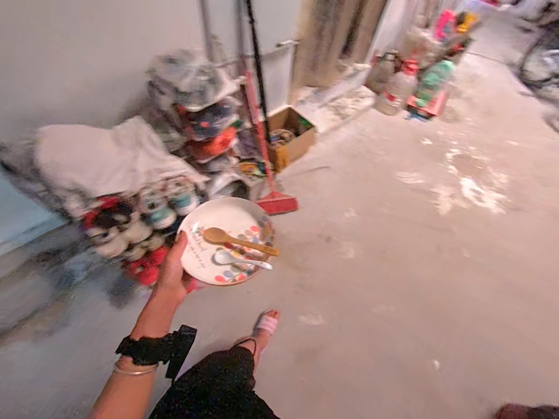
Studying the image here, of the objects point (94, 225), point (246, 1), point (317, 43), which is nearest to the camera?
point (94, 225)

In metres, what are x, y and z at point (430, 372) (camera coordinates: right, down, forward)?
(0.774, 0.839, 1.214)

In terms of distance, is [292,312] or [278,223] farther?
[278,223]

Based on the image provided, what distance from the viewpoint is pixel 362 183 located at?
1.919 m

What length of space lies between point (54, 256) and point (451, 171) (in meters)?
2.682

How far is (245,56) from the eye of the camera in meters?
1.255

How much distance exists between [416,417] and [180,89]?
183.6 centimetres

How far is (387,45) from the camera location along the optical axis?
2095mm

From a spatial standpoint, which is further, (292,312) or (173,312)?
(292,312)

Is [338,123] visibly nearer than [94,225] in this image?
No

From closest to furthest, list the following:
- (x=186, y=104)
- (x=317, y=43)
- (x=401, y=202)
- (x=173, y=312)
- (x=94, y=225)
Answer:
(x=173, y=312)
(x=94, y=225)
(x=186, y=104)
(x=317, y=43)
(x=401, y=202)

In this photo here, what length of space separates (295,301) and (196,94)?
120.9 cm

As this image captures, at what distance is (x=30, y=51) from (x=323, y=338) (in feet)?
5.914

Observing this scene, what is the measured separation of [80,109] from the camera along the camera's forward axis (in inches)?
43.94

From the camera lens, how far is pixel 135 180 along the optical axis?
0.914 meters

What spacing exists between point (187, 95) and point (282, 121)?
902 millimetres

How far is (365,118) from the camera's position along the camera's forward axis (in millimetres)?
2100

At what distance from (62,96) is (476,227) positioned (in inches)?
95.10

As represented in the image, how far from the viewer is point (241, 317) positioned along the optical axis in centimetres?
134.0

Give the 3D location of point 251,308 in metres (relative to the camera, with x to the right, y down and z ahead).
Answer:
(-0.164, 0.574, 1.375)

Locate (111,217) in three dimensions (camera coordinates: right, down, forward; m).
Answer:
(-0.584, 0.029, 0.821)

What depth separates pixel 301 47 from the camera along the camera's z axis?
1538mm

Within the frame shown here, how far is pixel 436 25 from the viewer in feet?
6.401
